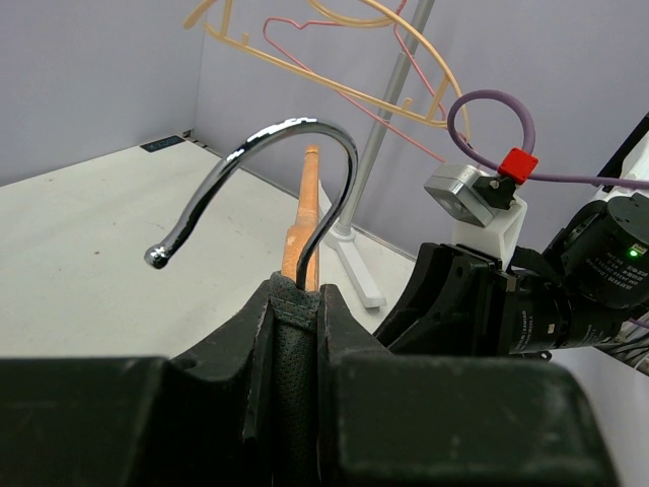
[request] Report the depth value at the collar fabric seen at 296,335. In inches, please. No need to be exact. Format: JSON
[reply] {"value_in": 4}
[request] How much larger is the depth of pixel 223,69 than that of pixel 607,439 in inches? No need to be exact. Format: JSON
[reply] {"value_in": 12}
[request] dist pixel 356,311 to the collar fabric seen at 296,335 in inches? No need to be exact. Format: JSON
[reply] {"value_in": 22}
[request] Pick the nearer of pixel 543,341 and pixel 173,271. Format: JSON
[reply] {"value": "pixel 543,341"}
